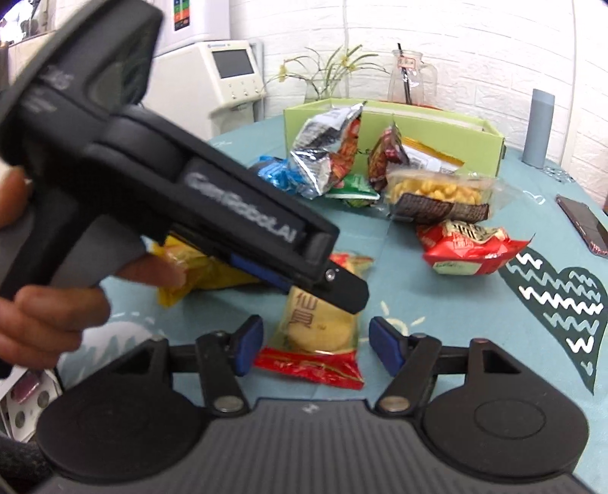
Q: Looking at this photo, what's the depth of the green box at 437,137? Report lengths in cm. Just the number.
A: 28.2
Q: How far away does the spot at pixel 99,336 sit from the point where this was shot? Report lengths in cm. Just the number.
A: 16.5
Q: Can you estimate how far the green box at 437,137 is from the spot at pixel 99,336? Report lengths in cm. Just the number.
A: 38.3
Q: Compute the depth of the spot at pixel 268,406 in camera coordinates. Report lengths in cm. Just the number.
A: 5.5
